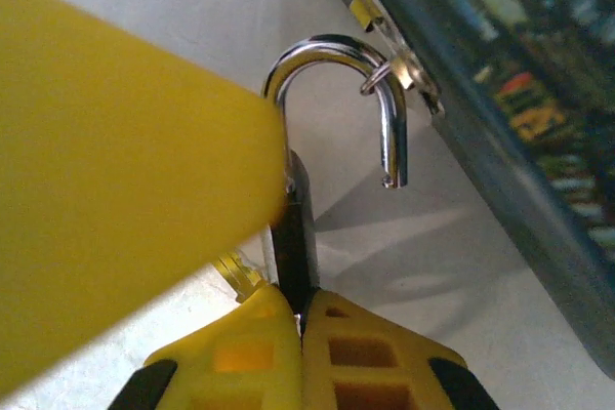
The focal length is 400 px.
the padlock located at <294, 226> distance from lens: 86 mm
horizontal and vertical end effector correction for the padlock located at <294, 226>: left: 2 mm, then up: 23 mm
